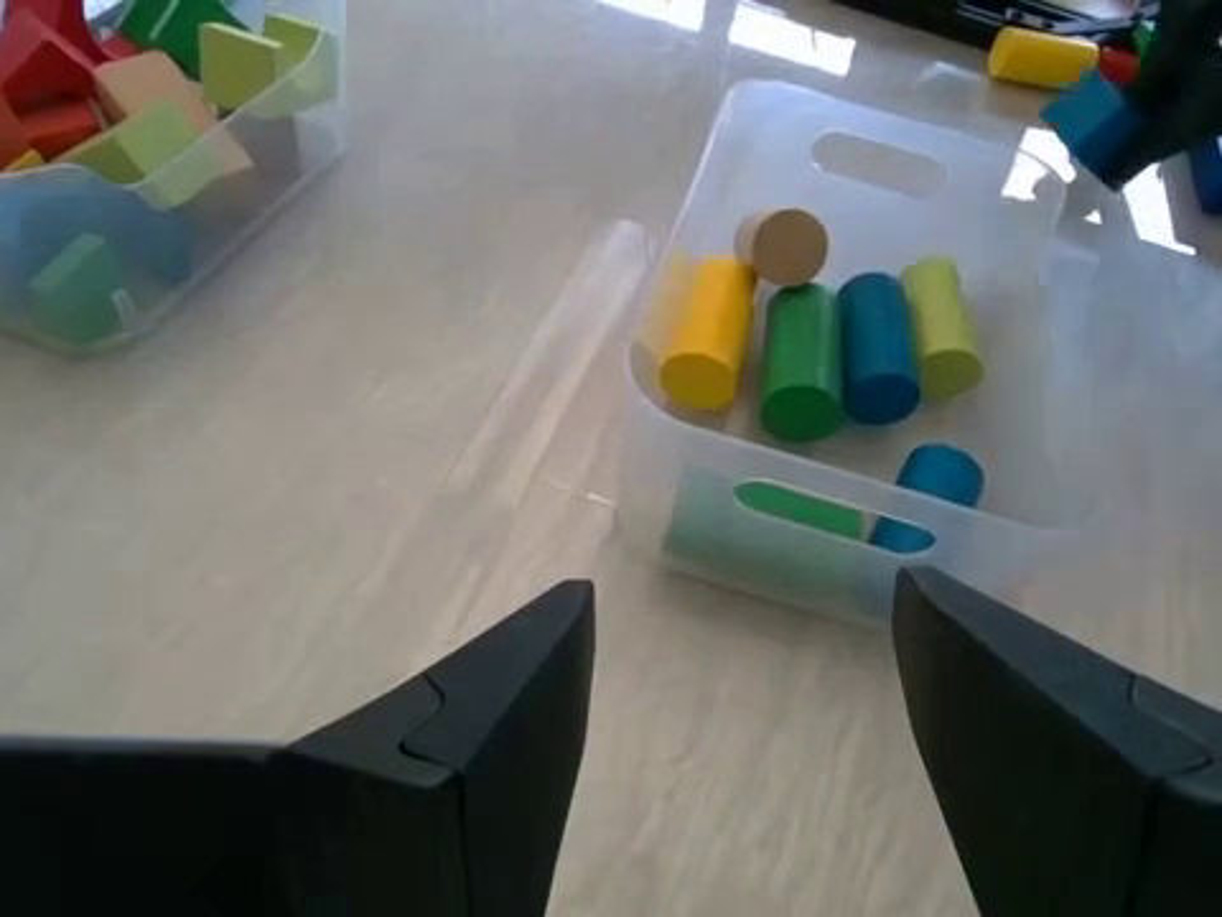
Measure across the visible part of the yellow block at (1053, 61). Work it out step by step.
Physical size: about 6.6 cm
Edge pixels: (990, 51), (1091, 68)
Apparent size = sqrt((1091 - 990)^2 + (68 - 51)^2) = 102 px
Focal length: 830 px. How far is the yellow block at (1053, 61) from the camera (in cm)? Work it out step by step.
Depth = focal length * physical size / apparent size = 830 * 6.6 / 102 = 53.7 cm
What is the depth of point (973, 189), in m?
0.343
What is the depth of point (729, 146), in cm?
33.4
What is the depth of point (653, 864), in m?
0.225
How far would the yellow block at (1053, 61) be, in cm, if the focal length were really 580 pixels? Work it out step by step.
Depth = focal length * physical size / apparent size = 580 * 6.6 / 102 = 37.5 cm
